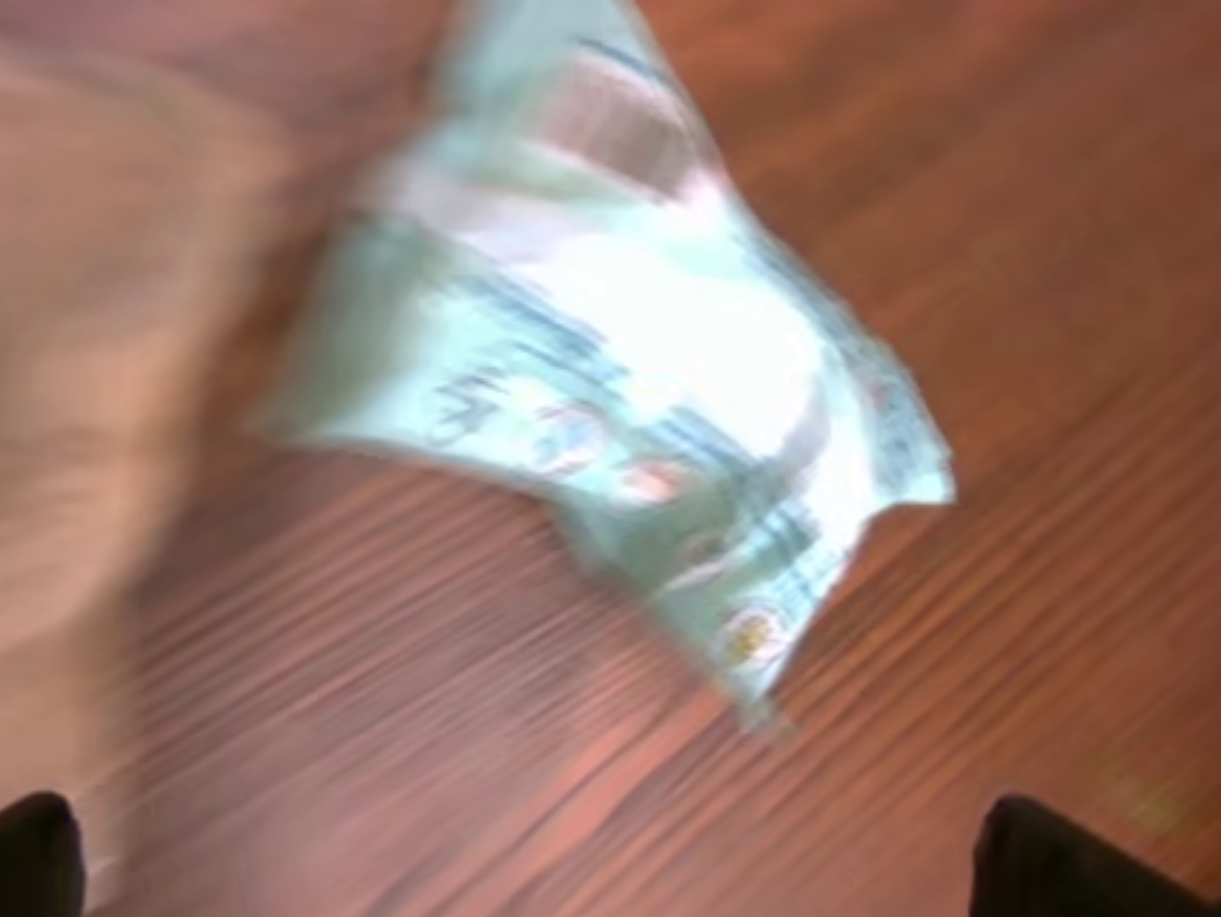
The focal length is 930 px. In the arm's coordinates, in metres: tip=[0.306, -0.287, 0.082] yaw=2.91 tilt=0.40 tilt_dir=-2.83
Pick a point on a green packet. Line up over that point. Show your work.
Green packet: pixel (577, 342)
Going straight down, the gripper lands at: (348, 586)
Error right in the image ≈ 0.045 m
Error up in the image ≈ 0.045 m
Image right, in the arm's axes = (cos(yaw), sin(yaw)) = (cos(2.91), sin(2.91)) = (-0.973, 0.230)
Image up, in the arm's axes = (-sin(yaw), cos(yaw)) = (-0.230, -0.973)
Move = error right × image right + error up × image up = 0.045 × (-0.973, 0.230) + 0.045 × (-0.230, -0.973) = (-0.054, -0.033) m
Goal = tip + move = (0.306, -0.287) + (-0.054, -0.033) = (0.252, -0.320) m
Length of the move = √((-0.054)² + (-0.033)²) = 0.063 m
Lined up before the move (within 0.02 m)? 0.063 ≥ 0.02, so no
